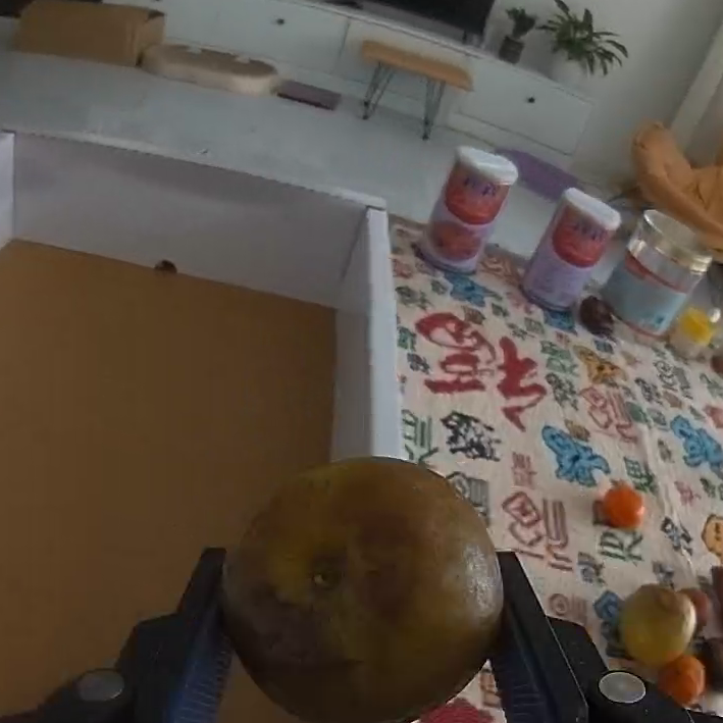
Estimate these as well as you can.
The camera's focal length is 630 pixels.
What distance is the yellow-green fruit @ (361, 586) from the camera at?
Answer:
3.4 inches
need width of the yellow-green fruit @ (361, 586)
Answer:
1.7 inches
